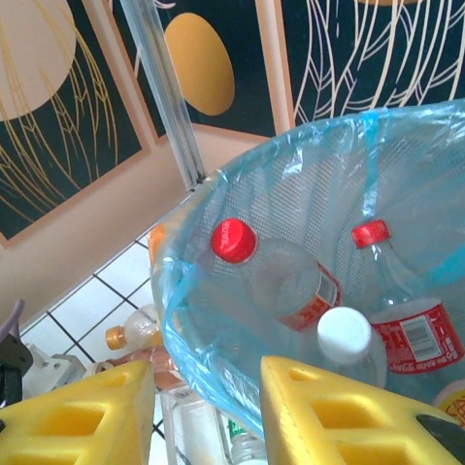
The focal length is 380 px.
If this photo were mirrored horizontally, on which side of the white cap at (345,330) would the gripper appear, right or left?
Answer:
right
If air were blown at the white cap at (345,330) from the outside inward toward the photo's middle, which way would the white cap at (345,330) be pushed, left or right?
Answer:
left
